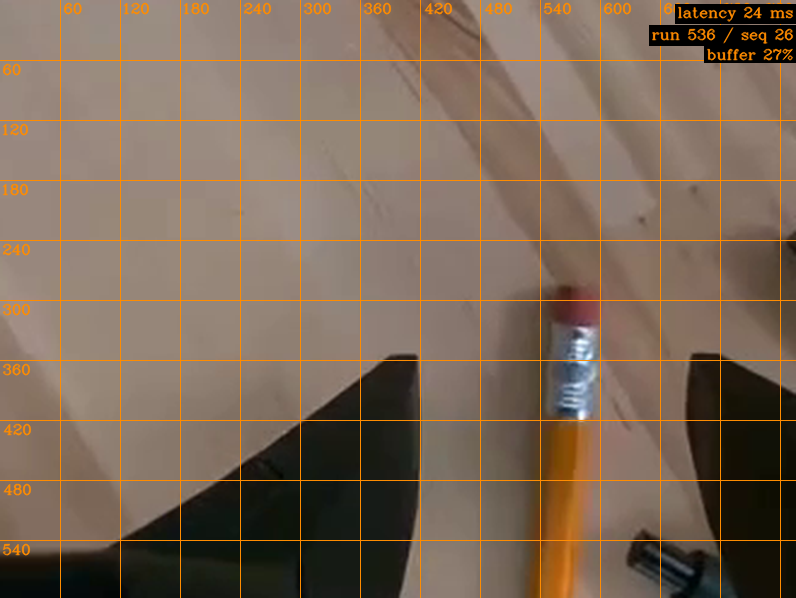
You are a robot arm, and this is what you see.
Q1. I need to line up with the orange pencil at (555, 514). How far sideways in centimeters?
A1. Left by 0.1 cm

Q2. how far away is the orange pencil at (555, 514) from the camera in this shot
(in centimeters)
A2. 11.9 cm

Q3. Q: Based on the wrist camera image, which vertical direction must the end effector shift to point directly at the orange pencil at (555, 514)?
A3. Down

